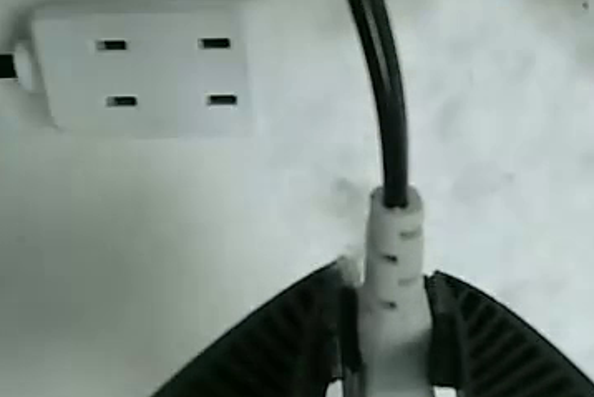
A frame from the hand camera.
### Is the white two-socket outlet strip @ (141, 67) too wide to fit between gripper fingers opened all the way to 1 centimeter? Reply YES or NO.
YES

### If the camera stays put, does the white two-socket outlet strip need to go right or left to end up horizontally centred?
right

